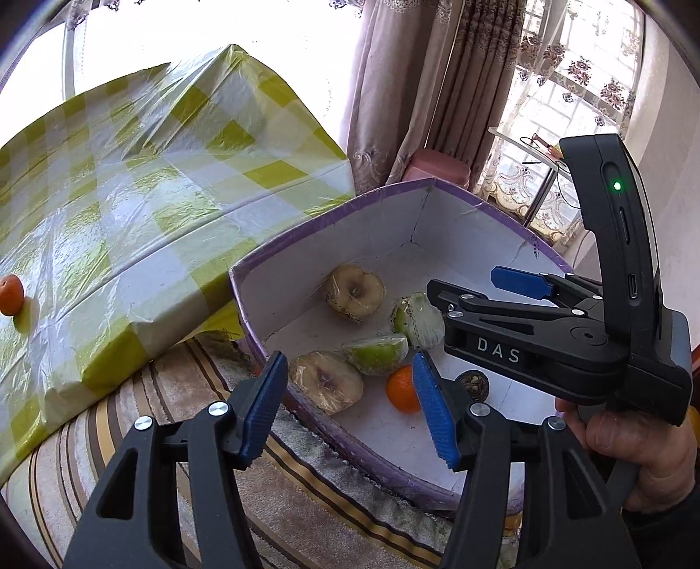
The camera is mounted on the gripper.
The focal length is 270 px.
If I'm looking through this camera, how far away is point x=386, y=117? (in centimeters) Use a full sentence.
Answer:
The distance between the lens and point x=386, y=117 is 89.7 centimeters.
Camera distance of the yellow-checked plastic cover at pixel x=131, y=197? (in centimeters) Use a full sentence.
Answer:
The yellow-checked plastic cover at pixel x=131, y=197 is at a depth of 22.3 centimeters.
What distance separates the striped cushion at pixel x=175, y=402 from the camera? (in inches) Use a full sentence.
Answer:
Looking through the camera, the striped cushion at pixel x=175, y=402 is about 4.9 inches away.
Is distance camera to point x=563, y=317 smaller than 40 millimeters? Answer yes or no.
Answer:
no
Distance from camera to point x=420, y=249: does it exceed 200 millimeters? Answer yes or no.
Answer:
yes
